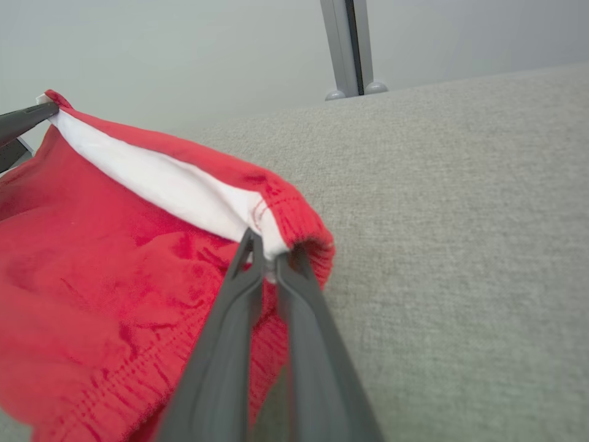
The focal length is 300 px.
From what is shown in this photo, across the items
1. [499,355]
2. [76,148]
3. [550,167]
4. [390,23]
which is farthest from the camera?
[390,23]

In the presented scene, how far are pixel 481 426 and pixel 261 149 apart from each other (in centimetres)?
20.7

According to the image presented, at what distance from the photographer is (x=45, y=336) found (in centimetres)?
14.1

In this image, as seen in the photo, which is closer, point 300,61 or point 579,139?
point 579,139

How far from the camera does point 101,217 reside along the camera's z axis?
0.210m

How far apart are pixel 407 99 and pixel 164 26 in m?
0.500

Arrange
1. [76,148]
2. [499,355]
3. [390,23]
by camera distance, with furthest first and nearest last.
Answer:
[390,23] > [76,148] > [499,355]

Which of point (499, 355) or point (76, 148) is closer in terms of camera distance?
point (499, 355)

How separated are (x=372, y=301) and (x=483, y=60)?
519mm

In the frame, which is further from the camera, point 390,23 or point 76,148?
point 390,23

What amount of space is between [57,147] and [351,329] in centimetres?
28.9

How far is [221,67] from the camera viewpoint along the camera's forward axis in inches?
21.93

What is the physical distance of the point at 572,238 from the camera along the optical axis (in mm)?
122

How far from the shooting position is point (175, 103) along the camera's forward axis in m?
0.632

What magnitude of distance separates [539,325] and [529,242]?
36 mm

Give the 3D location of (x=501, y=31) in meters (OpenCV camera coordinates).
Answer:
(0.300, -0.276, 0.440)

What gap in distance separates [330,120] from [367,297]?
6.55 inches

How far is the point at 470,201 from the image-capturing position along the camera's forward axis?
0.147m

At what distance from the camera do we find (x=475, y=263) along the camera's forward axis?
0.408 ft

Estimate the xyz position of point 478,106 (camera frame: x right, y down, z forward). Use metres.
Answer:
(0.122, -0.076, 0.205)

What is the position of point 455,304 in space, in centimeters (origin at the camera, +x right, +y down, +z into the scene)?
(5.9, 3.1, 11.5)

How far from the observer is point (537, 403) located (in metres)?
0.090

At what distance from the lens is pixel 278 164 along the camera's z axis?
214mm
